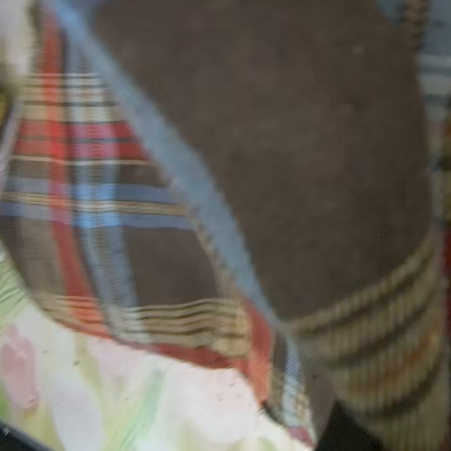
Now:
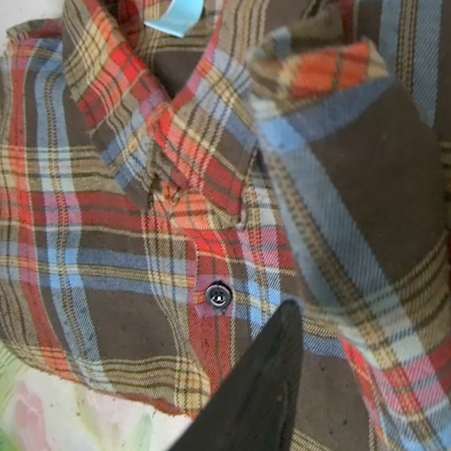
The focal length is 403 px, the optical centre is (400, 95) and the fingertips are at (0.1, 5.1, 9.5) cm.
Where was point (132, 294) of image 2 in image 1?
[174, 231]
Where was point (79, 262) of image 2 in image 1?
[116, 198]
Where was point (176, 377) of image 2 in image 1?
[220, 321]
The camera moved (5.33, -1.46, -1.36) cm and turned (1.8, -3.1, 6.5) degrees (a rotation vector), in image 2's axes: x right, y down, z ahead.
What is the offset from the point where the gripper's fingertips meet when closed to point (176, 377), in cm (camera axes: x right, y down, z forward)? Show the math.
In image 1: (220, 321)
Lens distortion: small
With the camera's turn undone = (220, 321) rotated by (-1.8, 3.1, -6.5) degrees = (270, 351)
Parallax in x = 270 − 176 = 94 px
Pixels from centre = 270 − 400 = -130 px
Depth = (focal length × move right − pixels from centre × move ahead) / parallax = (403 × 5.33 − (-130) × (-1.36)) / 94 = (2147.99 − 176.8) / 94 = 1971.19 / 94 = 21.0 cm
Right of the camera ≈ -11.7 cm
Down from the camera ≈ 13.7 cm
From the fingertips = (right, down, depth) − fingertips = (-11.7, 13.7, 21.0) − (0.1, 5.1, 9.5) = (-11.8, 8.6, 11.5) cm
Is that point where the fingertips would close? no
